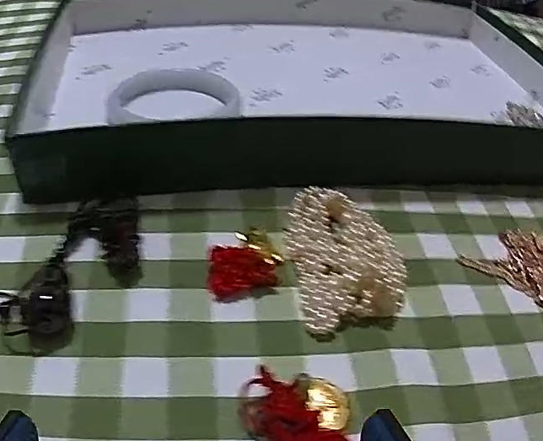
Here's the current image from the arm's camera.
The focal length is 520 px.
Figure out whether the surface at x=204, y=414 or the surface at x=498, y=59 is nearer the camera.
the surface at x=204, y=414
Give the 3D distance separating the surface at x=160, y=211 and the surface at x=498, y=59.
313 millimetres
Which is the more faraway one, the surface at x=138, y=56 or the surface at x=303, y=186?
the surface at x=138, y=56
